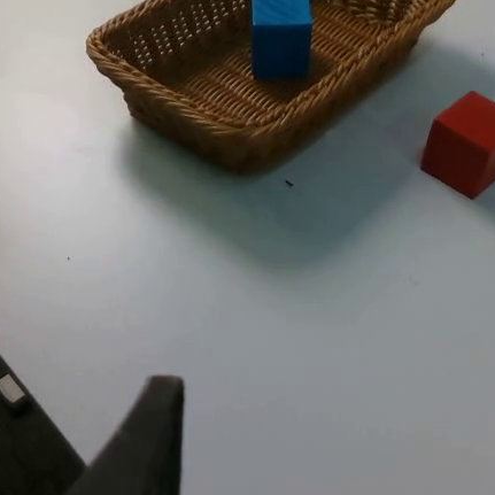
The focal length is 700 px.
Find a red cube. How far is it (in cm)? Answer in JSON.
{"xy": [473, 139], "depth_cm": 50.8}
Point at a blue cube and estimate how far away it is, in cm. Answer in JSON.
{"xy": [279, 15], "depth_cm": 59.3}
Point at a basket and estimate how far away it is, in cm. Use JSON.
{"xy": [175, 52], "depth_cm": 63.5}
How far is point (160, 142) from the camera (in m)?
0.589
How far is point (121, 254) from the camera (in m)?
0.509
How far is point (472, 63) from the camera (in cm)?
65.4
